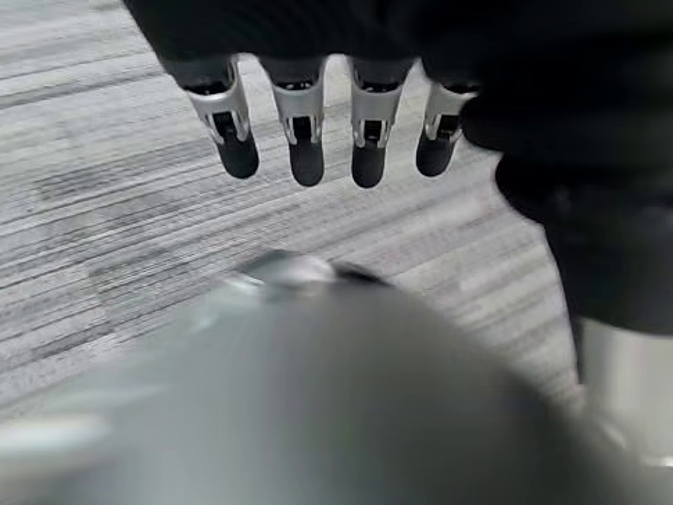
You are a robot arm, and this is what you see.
Now determine: pixel [527, 156] or pixel [54, 294], which is farther from the camera? Use a full sentence. In terms of distance to the camera, between pixel [527, 156] and pixel [54, 294] the larger belongs to pixel [54, 294].
Can you estimate how far pixel [527, 333] is from pixel [659, 307]? Use a full sentence. Going straight from pixel [659, 307] to pixel [527, 333] covers 757 millimetres.
At what distance from the camera does pixel [246, 501] appear? Use a full sentence. The image puts pixel [246, 501] at a depth of 137 millimetres.
Quick one: depth of pixel [527, 333]? Use a full sentence. Pixel [527, 333] sits 744 millimetres from the camera.
From where this photo was taken, how far away is pixel [77, 285]? Use a full sentence. Measured from the camera, pixel [77, 285] is 563 millimetres away.
Could you estimate how far pixel [659, 307] is from the camera? Use a full sentence. From the viewpoint of this photo, pixel [659, 307] is 59 millimetres away.
